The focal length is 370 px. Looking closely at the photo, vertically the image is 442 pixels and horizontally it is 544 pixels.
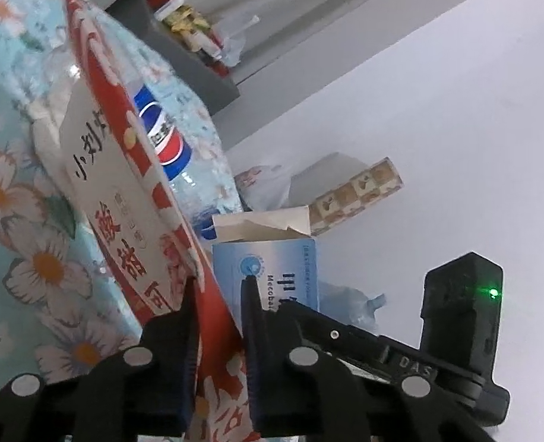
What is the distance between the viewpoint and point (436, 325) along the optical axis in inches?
10.15

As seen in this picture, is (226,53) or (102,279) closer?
(102,279)

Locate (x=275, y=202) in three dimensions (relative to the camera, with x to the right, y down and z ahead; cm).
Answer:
(1.7, -8.9, 181.1)

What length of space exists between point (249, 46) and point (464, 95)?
1174 mm

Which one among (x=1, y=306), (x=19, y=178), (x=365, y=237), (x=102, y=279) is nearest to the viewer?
(x=1, y=306)

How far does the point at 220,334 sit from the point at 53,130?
23.2cm

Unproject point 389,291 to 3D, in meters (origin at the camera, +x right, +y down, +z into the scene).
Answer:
(0.588, 0.351, 1.730)

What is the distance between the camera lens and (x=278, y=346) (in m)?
0.089

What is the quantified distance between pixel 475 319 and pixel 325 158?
1807 millimetres

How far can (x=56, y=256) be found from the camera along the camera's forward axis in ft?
0.661

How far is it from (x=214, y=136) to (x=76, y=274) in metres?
0.455

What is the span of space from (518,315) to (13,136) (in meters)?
1.945

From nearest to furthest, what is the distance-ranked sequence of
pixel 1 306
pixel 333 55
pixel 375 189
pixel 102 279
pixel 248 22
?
pixel 1 306, pixel 102 279, pixel 248 22, pixel 333 55, pixel 375 189

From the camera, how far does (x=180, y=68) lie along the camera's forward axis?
1115 millimetres

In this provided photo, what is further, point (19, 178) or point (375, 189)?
point (375, 189)

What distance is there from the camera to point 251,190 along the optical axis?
5.669ft

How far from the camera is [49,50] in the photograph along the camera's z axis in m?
0.286

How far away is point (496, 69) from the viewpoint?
5.381 ft

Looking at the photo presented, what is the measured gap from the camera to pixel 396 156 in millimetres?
1821

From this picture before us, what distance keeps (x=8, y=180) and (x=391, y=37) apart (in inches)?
59.43

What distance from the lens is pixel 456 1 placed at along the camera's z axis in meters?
1.218

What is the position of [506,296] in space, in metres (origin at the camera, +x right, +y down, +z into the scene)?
(1.157, 0.374, 1.496)

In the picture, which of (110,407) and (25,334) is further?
(25,334)
